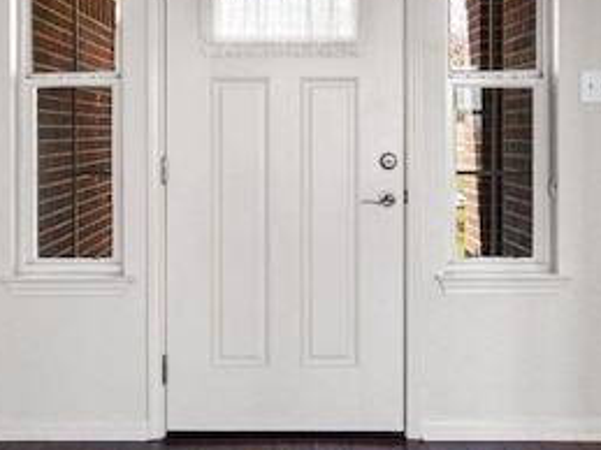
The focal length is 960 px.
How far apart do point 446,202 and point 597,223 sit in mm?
570

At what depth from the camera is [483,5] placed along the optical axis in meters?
3.59

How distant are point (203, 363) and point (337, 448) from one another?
0.59 meters

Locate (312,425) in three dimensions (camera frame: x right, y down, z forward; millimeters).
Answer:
(52, 741, 3719)

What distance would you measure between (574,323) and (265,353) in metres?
1.16

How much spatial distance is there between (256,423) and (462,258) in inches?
38.9

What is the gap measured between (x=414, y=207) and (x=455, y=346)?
54 centimetres

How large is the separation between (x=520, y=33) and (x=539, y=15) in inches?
3.9

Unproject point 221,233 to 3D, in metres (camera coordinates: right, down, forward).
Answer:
(-0.29, 0.02, 3.68)

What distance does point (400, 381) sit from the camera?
12.1ft

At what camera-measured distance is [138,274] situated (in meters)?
3.69

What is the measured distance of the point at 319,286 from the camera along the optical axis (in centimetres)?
367

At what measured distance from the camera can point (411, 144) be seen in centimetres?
357

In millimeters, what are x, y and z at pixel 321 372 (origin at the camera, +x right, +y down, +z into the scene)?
(85, 543, 3694)

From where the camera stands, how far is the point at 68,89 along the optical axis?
372 centimetres

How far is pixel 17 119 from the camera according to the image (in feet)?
12.1

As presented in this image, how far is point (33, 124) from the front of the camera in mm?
3724

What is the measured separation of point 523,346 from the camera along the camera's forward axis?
3613 mm
